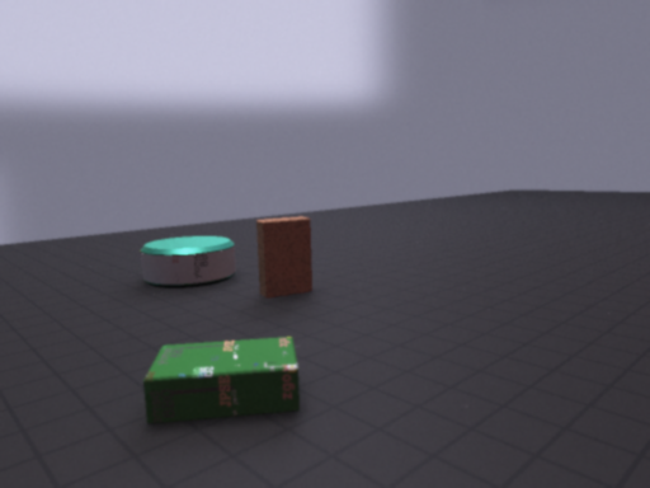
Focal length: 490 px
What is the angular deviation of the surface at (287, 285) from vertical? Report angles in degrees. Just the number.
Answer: 0
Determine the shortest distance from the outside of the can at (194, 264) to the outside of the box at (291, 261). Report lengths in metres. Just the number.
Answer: 0.057
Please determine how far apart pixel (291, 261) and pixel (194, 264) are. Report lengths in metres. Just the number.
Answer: 0.091
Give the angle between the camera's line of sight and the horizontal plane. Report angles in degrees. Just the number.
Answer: 9
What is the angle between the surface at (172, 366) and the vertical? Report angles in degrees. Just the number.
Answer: 90
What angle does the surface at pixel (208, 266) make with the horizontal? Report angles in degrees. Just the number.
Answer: 90
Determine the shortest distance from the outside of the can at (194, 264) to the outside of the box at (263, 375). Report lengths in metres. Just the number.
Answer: 0.194
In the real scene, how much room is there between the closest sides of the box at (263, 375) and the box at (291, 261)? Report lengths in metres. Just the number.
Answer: 0.146
